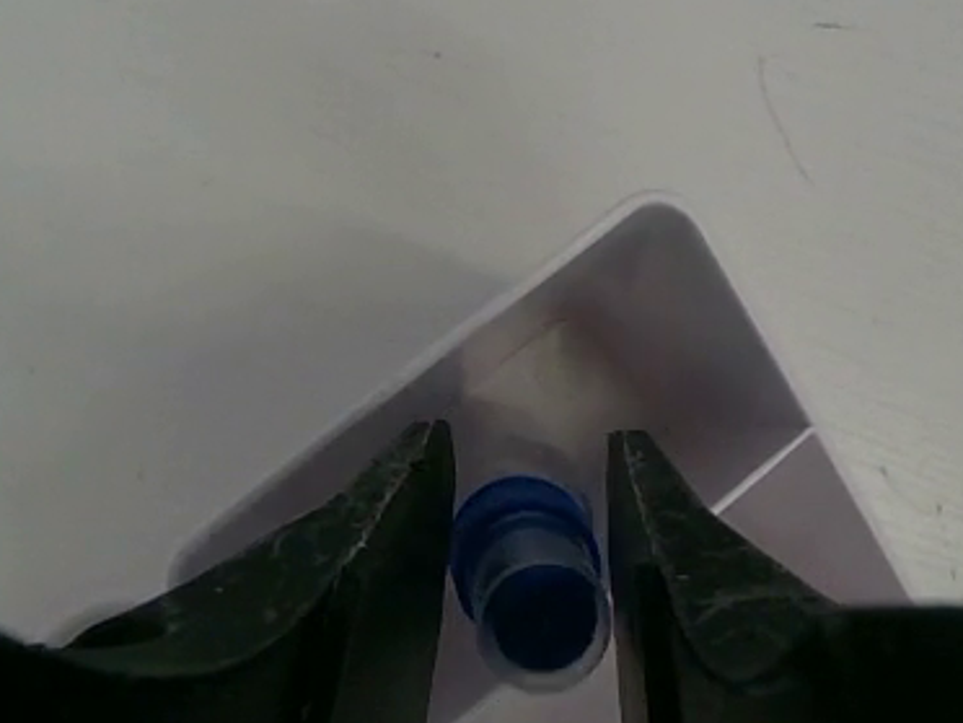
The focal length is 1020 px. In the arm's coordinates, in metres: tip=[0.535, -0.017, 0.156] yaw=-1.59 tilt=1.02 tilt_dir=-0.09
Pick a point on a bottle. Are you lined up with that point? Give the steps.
Bottle: at (534, 594)
Spot straight below the gripper: (491, 459)
Error right in the picture ≈ -0.002 m
Error up in the picture ≈ -0.017 m
Picture right, in the arm's axes = (cos(yaw), sin(yaw)) = (cos(-1.59), sin(-1.59)) = (-0.019, -1.000)
Picture up, in the arm's axes = (-sin(yaw), cos(yaw)) = (1.000, -0.019)
Move = error right * picture right + error up * picture up = -0.002 * (-0.019, -1.000) + (-0.017) * (1.000, -0.019) = (-0.017, 0.002) m
New position = tip + move = (0.535, -0.017) + (-0.017, 0.002) = (0.518, -0.015) m
Length of the move = sqrt((-0.017)^2 + 0.002^2) = 0.017 m
Lined up (within 0.02 m)? 0.017 < 0.02, so yes
